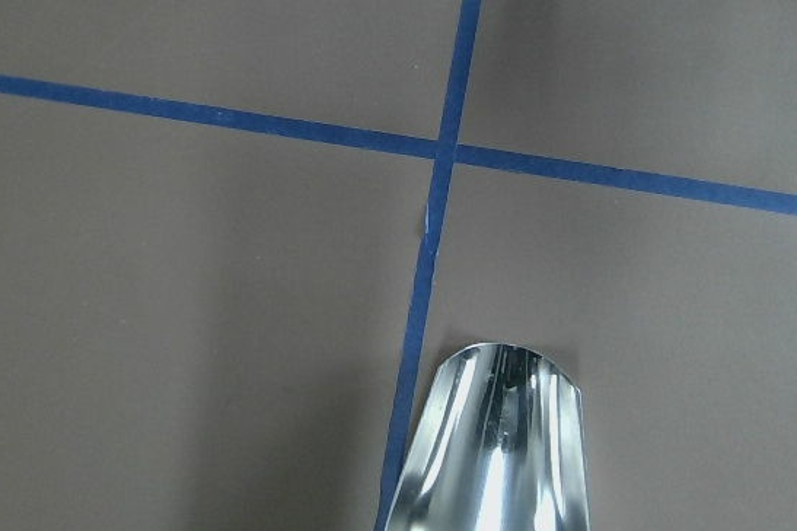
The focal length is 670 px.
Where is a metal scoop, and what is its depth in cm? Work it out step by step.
Location: (487, 527)
Edge pixels: (402, 474), (585, 474)
Size in pixels = 585 − 402 = 183 px
Physical size ≈ 9.0 cm
Distance = focal length × physical size ÷ size in pixels = 670 × 9.0 ÷ 183 = 33.0 cm
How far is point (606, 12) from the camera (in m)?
0.346
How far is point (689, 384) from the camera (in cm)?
34.4
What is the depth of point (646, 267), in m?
0.345
